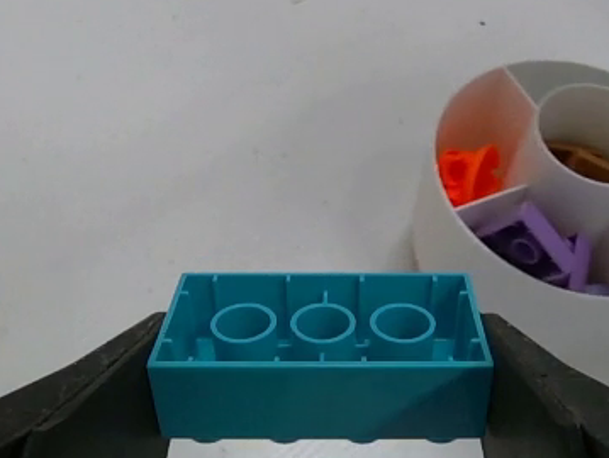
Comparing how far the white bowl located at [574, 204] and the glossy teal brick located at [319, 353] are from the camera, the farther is the white bowl.
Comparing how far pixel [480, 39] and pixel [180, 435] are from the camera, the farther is pixel [480, 39].
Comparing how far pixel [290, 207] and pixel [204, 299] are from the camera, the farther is pixel [290, 207].
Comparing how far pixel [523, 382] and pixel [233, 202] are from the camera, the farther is pixel [233, 202].
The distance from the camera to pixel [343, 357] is 130 mm.
